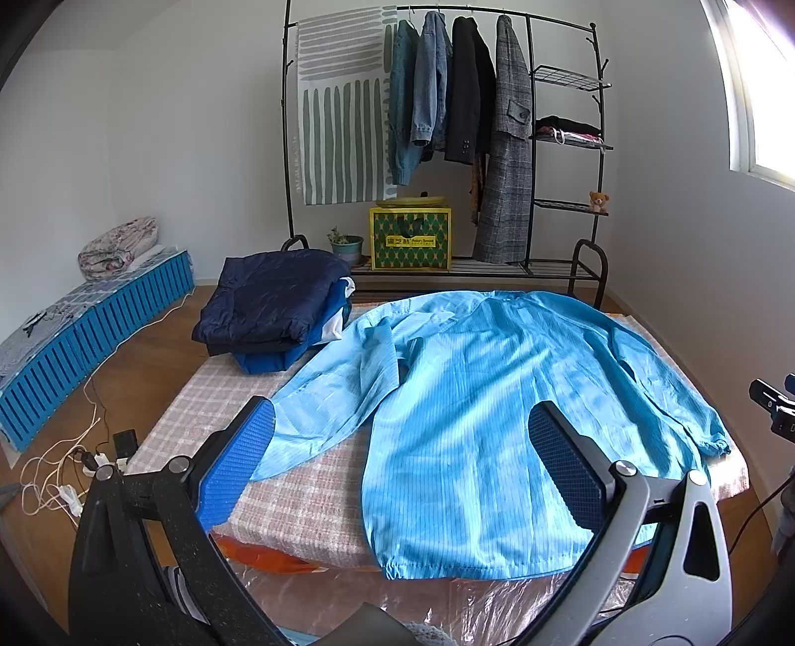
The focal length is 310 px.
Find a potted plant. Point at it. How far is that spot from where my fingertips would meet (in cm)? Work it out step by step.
Where the fingertips would meet: pixel (397, 395), depth ≈ 13.1 cm
Potted plant: pixel (346, 247), depth ≈ 130.5 cm
Ahead = object depth - fingertip depth = 130.5 - 13.1 = 117.4 cm
Right of the fingertips ≈ -22.4 cm
Down from the fingertips ≈ -33.1 cm
Distance = √(ahead² + right² + down²) = √(117.4² + (-22.4)² + (-33.1)²) = 124.0 cm
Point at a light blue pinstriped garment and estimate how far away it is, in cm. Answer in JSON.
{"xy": [459, 496], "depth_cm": 32.9}
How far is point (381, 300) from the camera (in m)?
1.523
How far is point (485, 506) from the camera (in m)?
0.315
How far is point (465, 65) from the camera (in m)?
0.768
